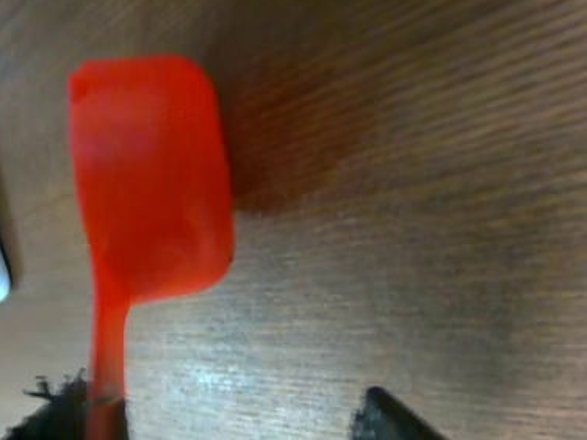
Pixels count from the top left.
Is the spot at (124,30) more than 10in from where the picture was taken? no
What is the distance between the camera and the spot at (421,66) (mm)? Its depth is about 109mm.
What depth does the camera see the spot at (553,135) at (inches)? 3.9in or so.
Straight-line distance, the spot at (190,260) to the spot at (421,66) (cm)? 6.4cm or so.
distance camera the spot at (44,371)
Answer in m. Estimated at 0.249m.
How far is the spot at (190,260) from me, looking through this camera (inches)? I'd say 4.4in.
